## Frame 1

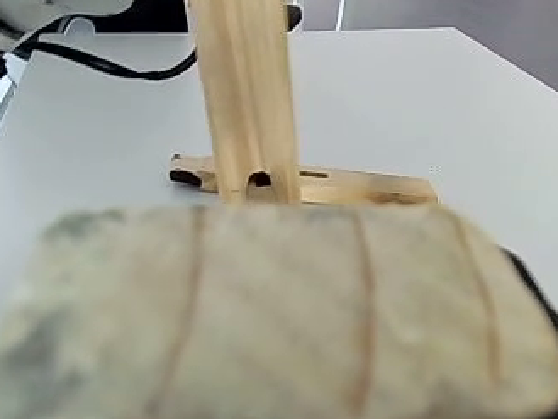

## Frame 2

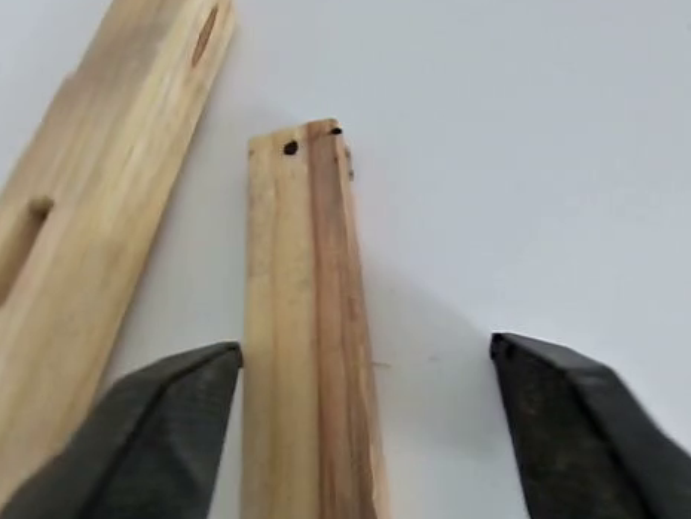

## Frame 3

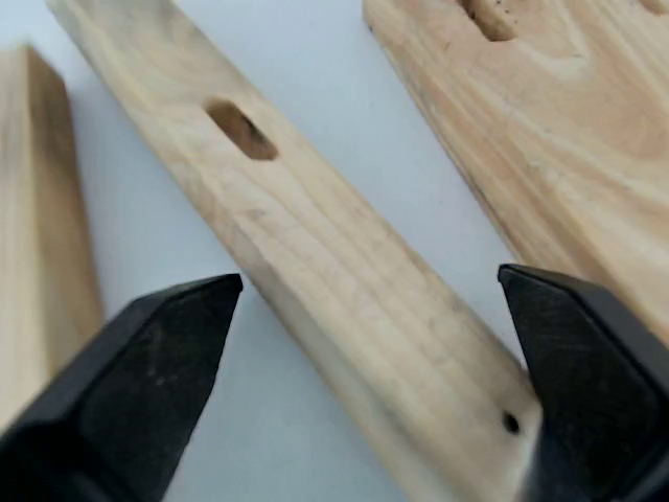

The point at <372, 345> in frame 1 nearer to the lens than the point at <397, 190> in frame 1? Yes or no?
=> Yes.
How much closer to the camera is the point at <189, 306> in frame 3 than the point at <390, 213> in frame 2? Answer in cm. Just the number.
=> 4.8
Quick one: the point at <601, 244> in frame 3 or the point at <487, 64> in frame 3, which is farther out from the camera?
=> point at <487, 64> in frame 3
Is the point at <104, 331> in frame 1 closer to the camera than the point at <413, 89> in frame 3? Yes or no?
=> Yes.
